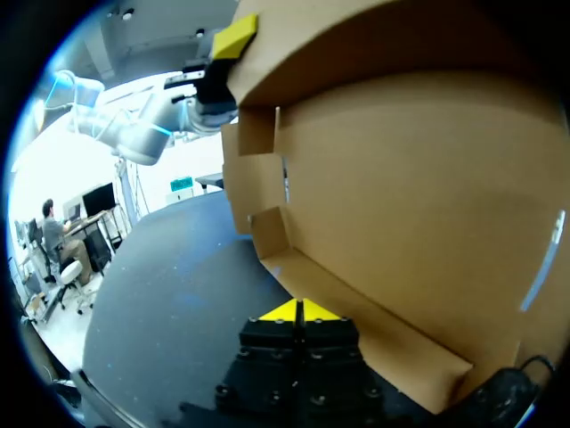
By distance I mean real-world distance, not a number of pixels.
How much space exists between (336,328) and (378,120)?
104 millimetres

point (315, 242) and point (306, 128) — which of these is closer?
point (306, 128)

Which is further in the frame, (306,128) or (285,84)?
(306,128)

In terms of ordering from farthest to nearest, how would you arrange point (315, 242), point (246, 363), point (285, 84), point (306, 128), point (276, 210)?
point (276, 210), point (315, 242), point (306, 128), point (285, 84), point (246, 363)

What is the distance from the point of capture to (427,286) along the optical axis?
76 mm

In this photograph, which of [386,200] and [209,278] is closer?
[386,200]

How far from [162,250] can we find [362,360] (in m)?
0.267

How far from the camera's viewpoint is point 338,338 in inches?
2.97

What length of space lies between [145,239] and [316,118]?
13.10 inches

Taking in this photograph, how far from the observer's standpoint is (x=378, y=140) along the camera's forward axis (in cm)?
7.8

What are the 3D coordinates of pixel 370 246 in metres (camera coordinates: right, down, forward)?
(0.043, 0.010, 0.103)

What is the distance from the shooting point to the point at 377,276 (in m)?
0.105

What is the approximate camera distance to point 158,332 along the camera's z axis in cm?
9.0

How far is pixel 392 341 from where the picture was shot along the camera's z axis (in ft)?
0.274

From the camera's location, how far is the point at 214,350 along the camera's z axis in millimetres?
85

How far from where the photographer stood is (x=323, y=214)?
132 mm

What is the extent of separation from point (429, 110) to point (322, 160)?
0.076 m

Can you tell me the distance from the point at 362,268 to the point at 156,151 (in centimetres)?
40.5

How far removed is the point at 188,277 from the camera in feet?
0.508

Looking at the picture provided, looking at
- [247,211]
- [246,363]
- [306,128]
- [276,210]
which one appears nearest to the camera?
[246,363]

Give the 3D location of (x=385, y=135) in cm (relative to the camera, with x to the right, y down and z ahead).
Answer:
(4.1, -4.5, 7.3)

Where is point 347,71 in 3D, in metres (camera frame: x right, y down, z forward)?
(0.025, -0.079, 0.066)

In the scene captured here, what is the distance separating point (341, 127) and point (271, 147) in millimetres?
79
